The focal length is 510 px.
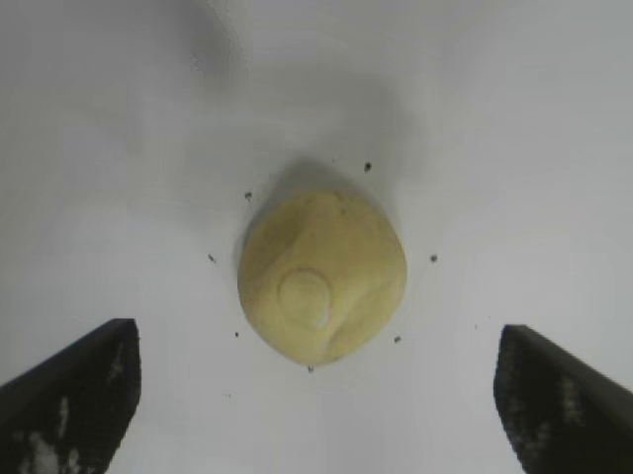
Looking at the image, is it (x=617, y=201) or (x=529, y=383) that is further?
(x=617, y=201)

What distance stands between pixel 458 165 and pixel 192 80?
0.109 m

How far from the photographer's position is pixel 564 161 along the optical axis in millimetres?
196

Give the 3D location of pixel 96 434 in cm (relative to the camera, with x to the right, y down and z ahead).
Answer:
(-4.4, 4.1, 10.0)

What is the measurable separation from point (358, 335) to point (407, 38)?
0.112 meters

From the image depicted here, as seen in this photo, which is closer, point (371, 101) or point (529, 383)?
point (529, 383)

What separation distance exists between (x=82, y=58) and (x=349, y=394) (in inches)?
6.82

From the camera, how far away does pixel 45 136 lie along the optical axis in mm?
205

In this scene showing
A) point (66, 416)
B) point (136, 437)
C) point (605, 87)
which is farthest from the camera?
point (136, 437)

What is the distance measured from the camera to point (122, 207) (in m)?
0.208

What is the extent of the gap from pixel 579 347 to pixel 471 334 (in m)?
0.043

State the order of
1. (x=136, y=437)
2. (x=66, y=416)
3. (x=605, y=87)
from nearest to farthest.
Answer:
(x=66, y=416), (x=605, y=87), (x=136, y=437)

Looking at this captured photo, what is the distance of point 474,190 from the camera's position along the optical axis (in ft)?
0.653

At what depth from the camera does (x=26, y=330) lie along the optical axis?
0.219 metres

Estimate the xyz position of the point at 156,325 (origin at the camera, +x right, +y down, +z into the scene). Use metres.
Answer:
(-0.069, 0.042, 0.216)

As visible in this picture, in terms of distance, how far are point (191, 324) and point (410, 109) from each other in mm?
126

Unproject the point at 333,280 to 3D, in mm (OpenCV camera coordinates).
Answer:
(5, 18, 163)

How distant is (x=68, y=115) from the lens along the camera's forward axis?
0.203 meters

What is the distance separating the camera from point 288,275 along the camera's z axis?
165mm

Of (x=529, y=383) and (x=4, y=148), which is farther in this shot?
(x=4, y=148)

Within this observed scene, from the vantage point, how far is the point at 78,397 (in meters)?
0.093

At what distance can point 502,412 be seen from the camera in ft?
0.391

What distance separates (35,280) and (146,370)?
0.060 m
